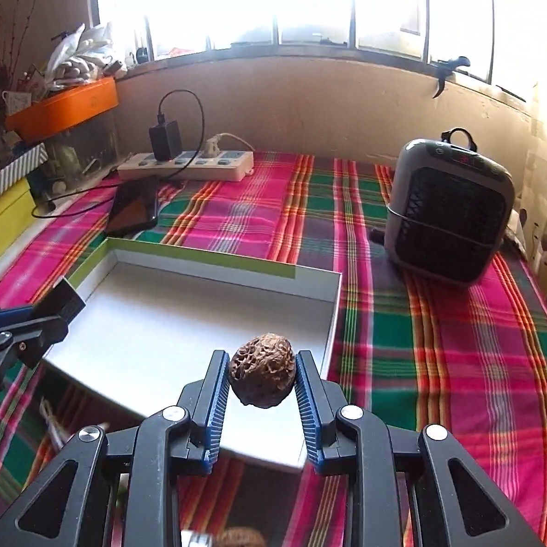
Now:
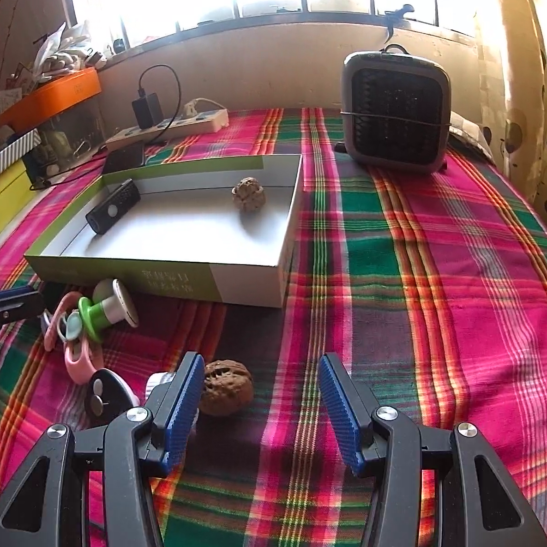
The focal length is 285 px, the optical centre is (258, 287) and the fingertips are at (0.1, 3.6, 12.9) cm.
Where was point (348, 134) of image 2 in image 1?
[392, 235]
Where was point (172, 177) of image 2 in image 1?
[190, 260]
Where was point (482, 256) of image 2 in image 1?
[496, 406]
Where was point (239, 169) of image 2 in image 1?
[268, 270]
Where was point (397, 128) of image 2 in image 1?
[446, 241]
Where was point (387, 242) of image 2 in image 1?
[412, 396]
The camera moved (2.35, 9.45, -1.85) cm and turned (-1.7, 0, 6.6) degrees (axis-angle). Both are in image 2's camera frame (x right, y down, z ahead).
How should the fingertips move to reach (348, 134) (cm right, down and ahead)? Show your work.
Same point in image 1: (392, 235)
Lens distortion: too large to triangulate
Estimated depth ≈ 26.7 cm
Right of the camera ≈ 9.8 cm
Down from the camera ≈ -16.7 cm
From the fingertips = (right, down, depth) - fingertips = (9.8, -16.7, 26.7) - (0.1, 3.6, 12.9) = (9.7, -20.3, 13.8) cm
Between the fingers? no
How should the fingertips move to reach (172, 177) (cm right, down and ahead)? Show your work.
Same point in image 1: (190, 260)
Lens distortion: too large to triangulate
Estimated depth ≈ 27.8 cm
Right of the camera ≈ -9.2 cm
Down from the camera ≈ -11.8 cm
From the fingertips = (right, down, depth) - fingertips = (-9.2, -11.8, 27.8) - (0.1, 3.6, 12.9) = (-9.3, -15.4, 14.9) cm
Between the fingers? no
